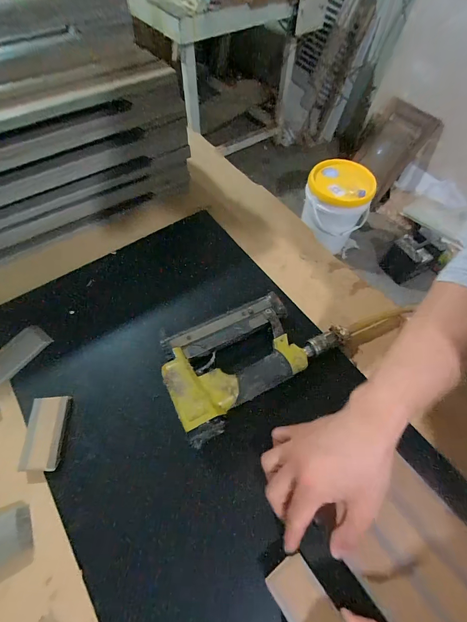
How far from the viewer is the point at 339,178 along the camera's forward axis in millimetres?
1376

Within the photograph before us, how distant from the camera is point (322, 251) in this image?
498 mm

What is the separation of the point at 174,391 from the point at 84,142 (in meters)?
0.36

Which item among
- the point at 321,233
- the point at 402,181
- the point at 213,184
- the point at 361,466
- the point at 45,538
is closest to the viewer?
the point at 361,466

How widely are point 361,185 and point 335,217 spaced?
6.60 inches

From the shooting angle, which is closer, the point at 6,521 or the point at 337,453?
the point at 337,453

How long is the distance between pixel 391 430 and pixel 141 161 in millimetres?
492

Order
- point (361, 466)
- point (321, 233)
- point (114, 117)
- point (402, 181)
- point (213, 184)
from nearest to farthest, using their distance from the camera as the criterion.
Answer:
point (361, 466)
point (114, 117)
point (213, 184)
point (321, 233)
point (402, 181)

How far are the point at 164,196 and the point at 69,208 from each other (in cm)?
15.4

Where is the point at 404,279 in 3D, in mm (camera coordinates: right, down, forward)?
(851, -156, 1480)

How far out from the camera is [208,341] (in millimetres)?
390

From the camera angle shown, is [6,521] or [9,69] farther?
[9,69]

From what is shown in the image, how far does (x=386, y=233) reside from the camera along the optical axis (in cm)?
178.2

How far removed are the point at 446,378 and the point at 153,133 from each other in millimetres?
491

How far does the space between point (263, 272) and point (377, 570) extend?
0.37 m

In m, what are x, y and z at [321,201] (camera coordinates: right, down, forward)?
(0.396, -0.496, 1.337)

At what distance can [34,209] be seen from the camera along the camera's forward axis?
442 millimetres

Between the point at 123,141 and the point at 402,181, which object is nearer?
the point at 123,141

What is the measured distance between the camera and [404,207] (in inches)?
68.91

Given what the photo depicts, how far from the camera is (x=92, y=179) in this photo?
1.474 feet

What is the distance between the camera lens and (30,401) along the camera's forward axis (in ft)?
1.19

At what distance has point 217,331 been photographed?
39.6 centimetres

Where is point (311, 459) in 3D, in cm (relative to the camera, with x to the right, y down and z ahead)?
(7.3, 13.9, 27.8)
